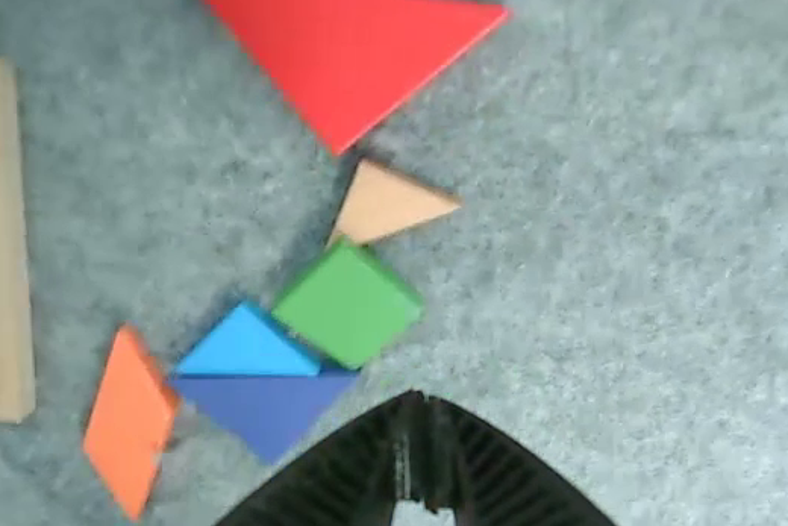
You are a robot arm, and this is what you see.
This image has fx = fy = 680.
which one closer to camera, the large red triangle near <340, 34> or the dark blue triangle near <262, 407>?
the large red triangle
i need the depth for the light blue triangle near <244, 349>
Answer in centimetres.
22.7 cm
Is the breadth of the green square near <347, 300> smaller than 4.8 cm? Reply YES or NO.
YES
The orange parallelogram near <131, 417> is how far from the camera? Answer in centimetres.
23.5 cm
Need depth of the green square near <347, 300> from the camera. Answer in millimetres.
219 mm
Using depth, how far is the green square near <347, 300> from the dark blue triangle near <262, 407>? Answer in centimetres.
5.1 cm
